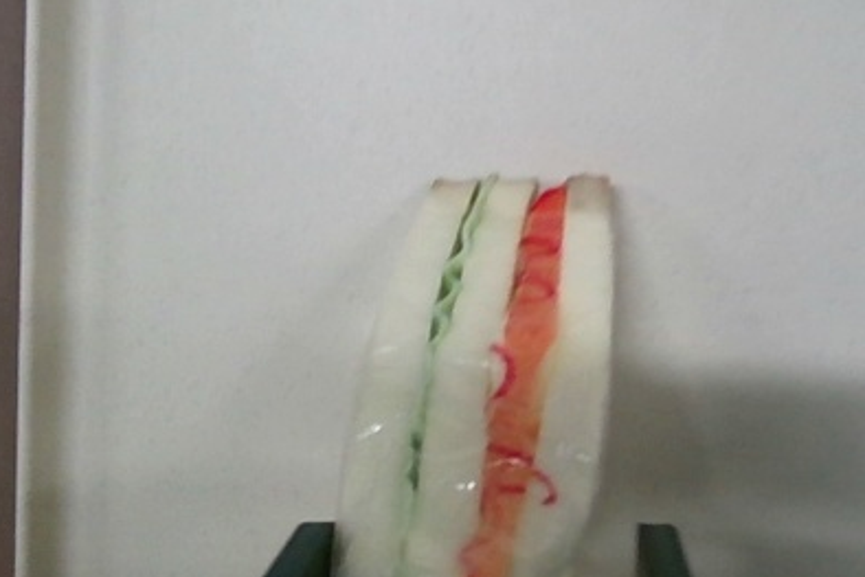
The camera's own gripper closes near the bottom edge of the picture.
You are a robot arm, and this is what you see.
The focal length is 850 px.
How distant is the sandwich located at (484, 453) from the gripper fingertips? Answer: Roughly 3.1 cm
